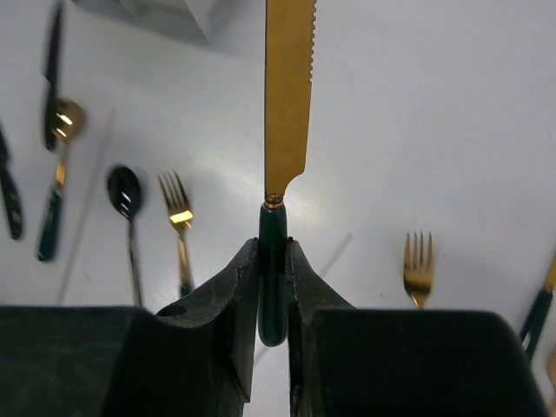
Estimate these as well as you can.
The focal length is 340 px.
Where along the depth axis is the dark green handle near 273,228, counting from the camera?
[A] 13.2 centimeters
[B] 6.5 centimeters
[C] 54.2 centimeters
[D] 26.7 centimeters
[A] 13.2 centimeters
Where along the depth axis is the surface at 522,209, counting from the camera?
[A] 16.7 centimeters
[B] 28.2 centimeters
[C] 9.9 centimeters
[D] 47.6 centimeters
[B] 28.2 centimeters
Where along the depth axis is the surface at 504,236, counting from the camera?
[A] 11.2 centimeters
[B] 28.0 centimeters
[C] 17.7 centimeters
[B] 28.0 centimeters
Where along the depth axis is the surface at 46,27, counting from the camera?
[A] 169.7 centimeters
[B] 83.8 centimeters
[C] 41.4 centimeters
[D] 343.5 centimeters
[C] 41.4 centimeters
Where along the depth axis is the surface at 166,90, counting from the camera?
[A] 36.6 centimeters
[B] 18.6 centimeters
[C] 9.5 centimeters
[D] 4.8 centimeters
[A] 36.6 centimeters
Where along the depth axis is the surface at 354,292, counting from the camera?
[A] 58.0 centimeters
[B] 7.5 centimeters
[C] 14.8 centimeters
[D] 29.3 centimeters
[D] 29.3 centimeters
